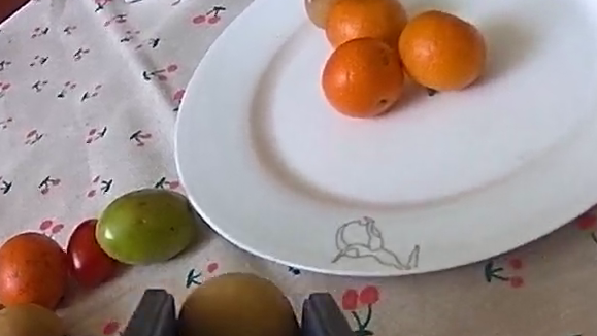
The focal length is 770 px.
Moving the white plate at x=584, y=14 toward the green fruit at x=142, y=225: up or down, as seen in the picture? down
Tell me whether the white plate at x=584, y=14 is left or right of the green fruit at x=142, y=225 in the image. right
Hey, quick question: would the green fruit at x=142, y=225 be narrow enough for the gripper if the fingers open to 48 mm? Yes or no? yes
